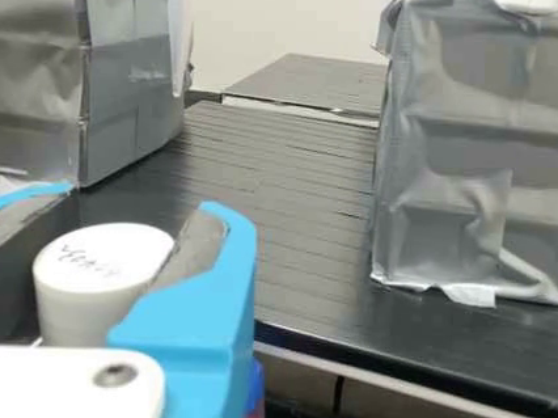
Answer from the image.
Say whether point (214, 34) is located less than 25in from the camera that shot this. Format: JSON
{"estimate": false}
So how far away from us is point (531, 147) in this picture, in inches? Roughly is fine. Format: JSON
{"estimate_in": 8}
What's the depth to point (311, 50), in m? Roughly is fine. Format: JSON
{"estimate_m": 0.99}
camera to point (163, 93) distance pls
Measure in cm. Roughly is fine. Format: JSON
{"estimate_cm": 33}
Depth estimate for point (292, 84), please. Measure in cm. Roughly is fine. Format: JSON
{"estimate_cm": 56}
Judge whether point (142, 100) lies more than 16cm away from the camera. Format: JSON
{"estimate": true}
